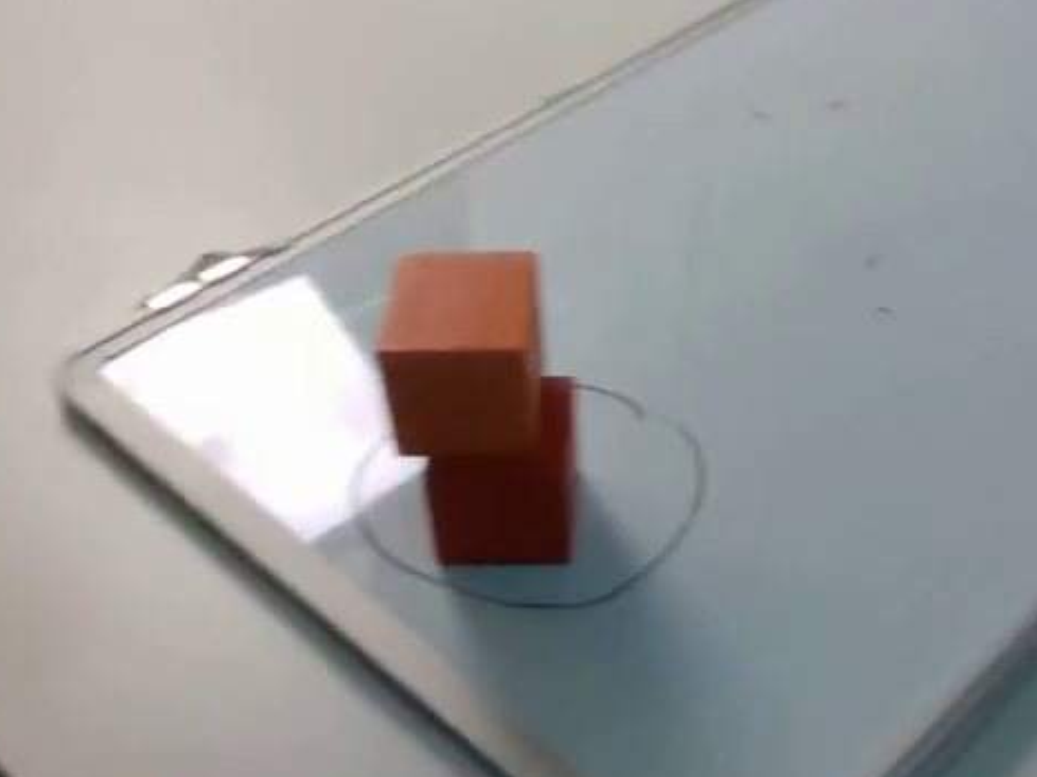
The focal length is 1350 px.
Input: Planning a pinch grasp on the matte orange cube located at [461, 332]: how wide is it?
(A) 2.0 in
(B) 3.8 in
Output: A
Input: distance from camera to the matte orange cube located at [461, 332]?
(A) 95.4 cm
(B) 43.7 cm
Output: B
